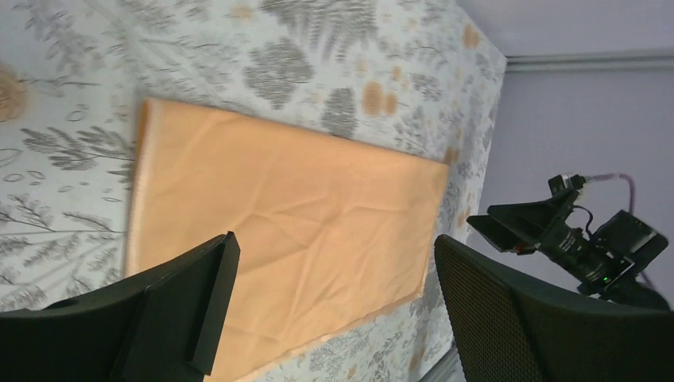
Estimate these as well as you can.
how far do the fingers have to go forward to get to the peach-orange cloth napkin at (323, 199)
Round it. Reply in plain English.
Looks like 14 cm.
For alignment with the peach-orange cloth napkin at (323, 199), is a rightward move of the end effector required? True or false?
false
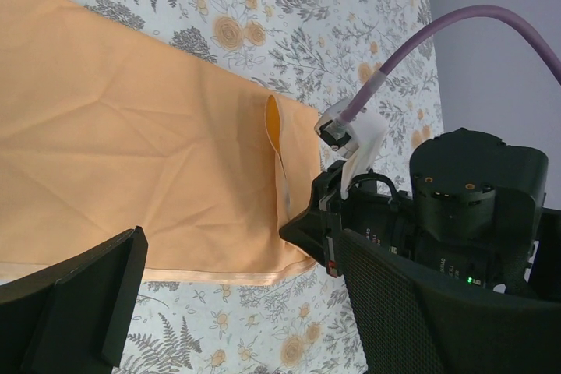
how far do the fingers have to go forward to get to the peach-orange cloth napkin at (115, 138)
Round it. Reply in plain English.
Looks like 16 cm.
For alignment with the peach-orange cloth napkin at (115, 138), is a rightward move of the end effector required? True or false?
false
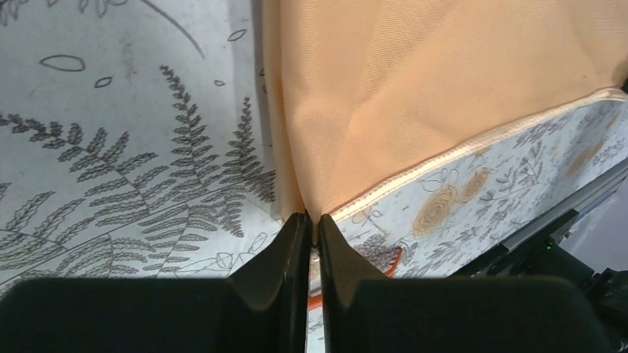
how far do the fingers have to go forward to get to the peach-orange cloth napkin at (437, 45)
Round it. Reply in plain English.
Looks like 6 cm.
For alignment with the peach-orange cloth napkin at (437, 45), is a rightward move of the end effector required? True or false?
true
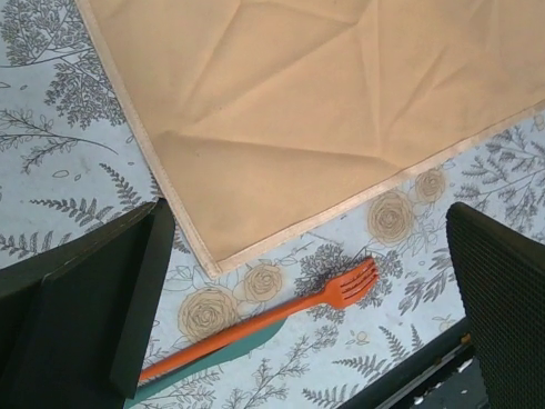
how far do the fingers have to go forward to get to the orange fork at (347, 287)
Round it. Reply in plain English.
Looks like 6 cm.
For alignment with the orange fork at (347, 287), is a rightward move of the end effector required? True or false?
true
